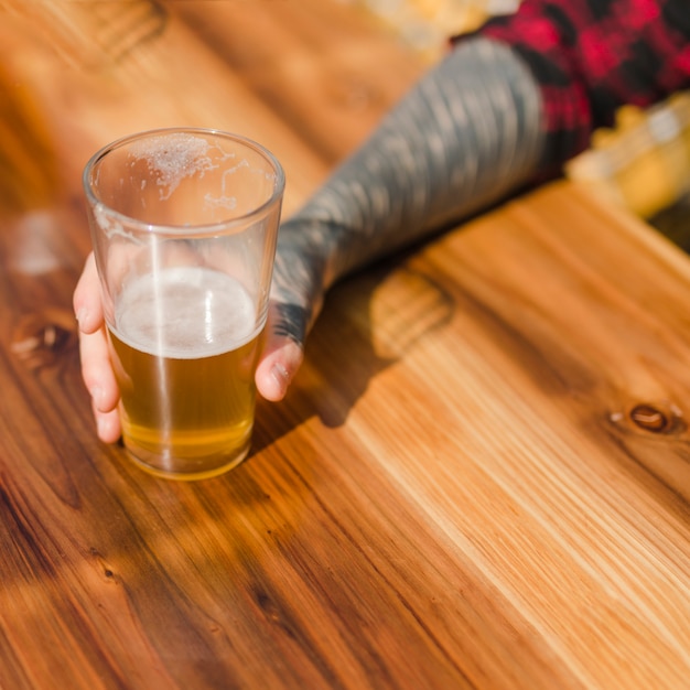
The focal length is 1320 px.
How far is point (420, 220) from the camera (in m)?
0.757
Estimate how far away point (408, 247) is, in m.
0.758
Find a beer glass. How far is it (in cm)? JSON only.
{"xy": [183, 290], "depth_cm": 57.7}
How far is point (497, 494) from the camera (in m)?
0.601
